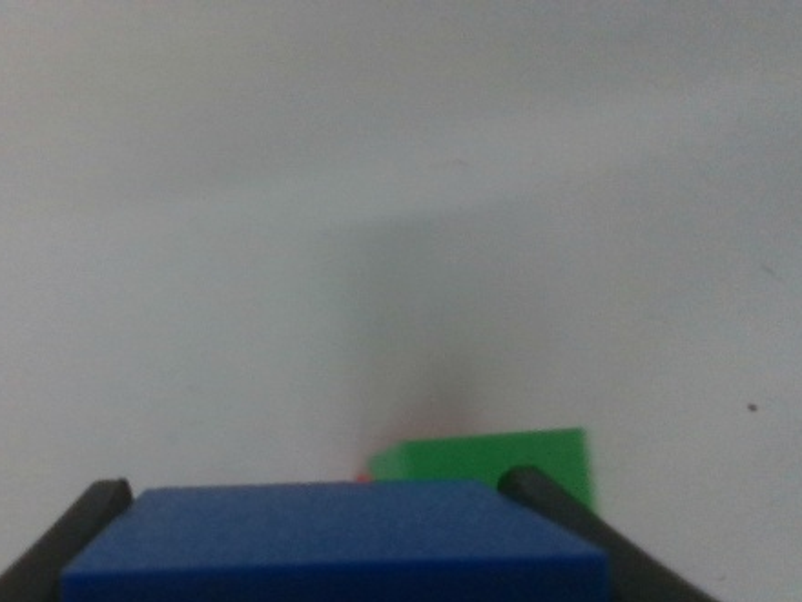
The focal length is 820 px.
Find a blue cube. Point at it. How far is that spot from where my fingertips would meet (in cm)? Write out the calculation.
Where the fingertips would meet: at (333, 530), depth ≈ 11.9 cm
Blue cube: at (394, 568), depth ≈ 9.2 cm
Ahead = object depth - fingertip depth = 9.2 - 11.9 = -2.7 cm
Right of the fingertips ≈ 0.6 cm
Down from the fingertips ≈ -0.2 cm
Total distance = √(ahead² + right² + down²) = √((-2.7)² + 0.6² + (-0.2)²) = 2.8 cm
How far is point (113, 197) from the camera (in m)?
0.332
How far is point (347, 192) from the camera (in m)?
0.339
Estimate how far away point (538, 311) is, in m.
0.330
